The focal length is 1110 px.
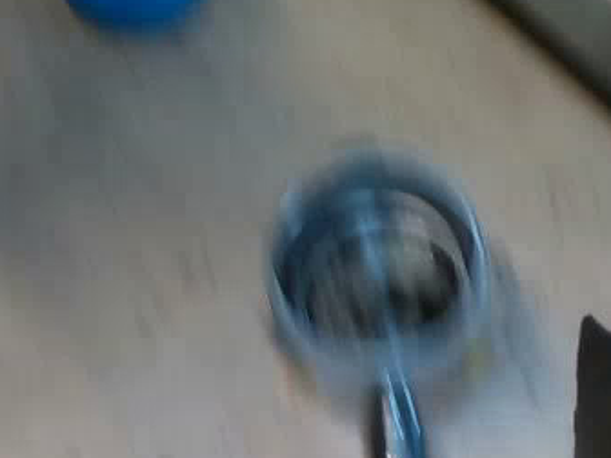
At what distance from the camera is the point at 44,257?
0.332 meters

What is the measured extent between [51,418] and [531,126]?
171 mm

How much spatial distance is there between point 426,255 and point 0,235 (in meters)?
0.128

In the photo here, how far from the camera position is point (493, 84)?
35.9cm

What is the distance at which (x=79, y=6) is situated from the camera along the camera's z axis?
355 mm

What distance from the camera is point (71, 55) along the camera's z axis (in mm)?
359

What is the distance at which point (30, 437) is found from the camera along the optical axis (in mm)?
312

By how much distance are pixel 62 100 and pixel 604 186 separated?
6.77 inches

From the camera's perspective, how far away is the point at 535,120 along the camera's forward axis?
1.162 feet

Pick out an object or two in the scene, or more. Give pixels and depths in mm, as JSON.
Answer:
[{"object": "holder", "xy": [377, 264], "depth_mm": 310}]

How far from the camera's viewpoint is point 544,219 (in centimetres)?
34.2

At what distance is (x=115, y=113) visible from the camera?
35.2cm

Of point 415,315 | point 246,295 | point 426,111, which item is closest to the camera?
point 415,315

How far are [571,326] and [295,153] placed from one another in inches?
3.84

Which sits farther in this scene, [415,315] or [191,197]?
[191,197]

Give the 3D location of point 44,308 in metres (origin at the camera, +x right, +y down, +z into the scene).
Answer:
(-0.077, 0.023, 0.326)

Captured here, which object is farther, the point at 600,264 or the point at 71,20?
the point at 71,20

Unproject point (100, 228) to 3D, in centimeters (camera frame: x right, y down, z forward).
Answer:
(-6.2, 0.0, 33.6)
